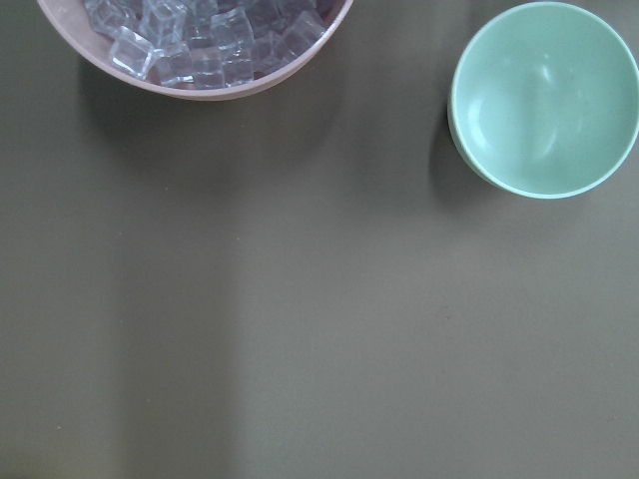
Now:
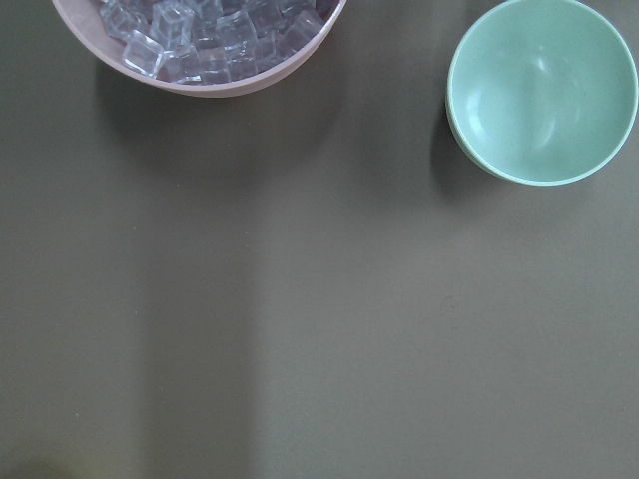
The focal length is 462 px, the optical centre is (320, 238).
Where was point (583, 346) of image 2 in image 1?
[577, 358]
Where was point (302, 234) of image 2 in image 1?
[296, 241]
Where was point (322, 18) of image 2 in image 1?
[323, 19]
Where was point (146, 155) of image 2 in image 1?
[133, 156]
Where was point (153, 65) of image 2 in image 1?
[142, 64]
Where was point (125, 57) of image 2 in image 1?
[112, 55]
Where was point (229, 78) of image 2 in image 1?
[223, 79]
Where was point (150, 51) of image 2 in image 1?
[139, 49]
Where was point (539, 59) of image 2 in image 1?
[544, 67]
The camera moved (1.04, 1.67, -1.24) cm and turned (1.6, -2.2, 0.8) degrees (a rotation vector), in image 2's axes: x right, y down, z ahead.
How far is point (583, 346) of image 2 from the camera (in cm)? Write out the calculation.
Same point in image 1: (577, 358)
Lens distortion: small
Corrected for the turn = (577, 358) rotated by (-1.6, 2.2, -0.8) degrees = (605, 371)
Disparity in y = 371 − 346 = 25 px
Pixels from centre = 371 − 238 = 133 px
Depth = (focal length × move down − pixels from centre × move ahead) ÷ disparity = (462 × 1.67 − 133 × (-1.24)) ÷ 25 = (771.54 − (-164.92)) ÷ 25 = 936.46 ÷ 25 = 37.5 cm
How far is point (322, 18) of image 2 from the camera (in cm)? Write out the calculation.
Same point in image 1: (323, 19)
Lens distortion: small
Corrected for the turn = (323, 19) rotated by (-1.6, 2.2, -0.8) degrees = (338, 34)
Disparity in x = 338 − 322 = 16 px
Pixels from centre = 338 − 320 = 18 px
Depth = (focal length × move right − pixels from centre × move ahead) ÷ disparity = (462 × 1.04 − 18 × (-1.24)) ÷ 16 = (480.48 − (-22.32)) ÷ 16 = 502.8 ÷ 16 = 31.4 cm
